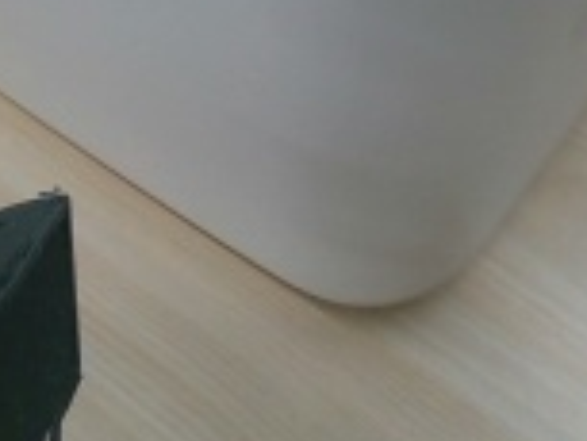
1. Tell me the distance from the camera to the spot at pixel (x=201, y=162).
18 centimeters
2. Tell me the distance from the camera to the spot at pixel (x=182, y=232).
23 centimeters
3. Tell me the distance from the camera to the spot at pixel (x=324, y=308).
21 centimeters
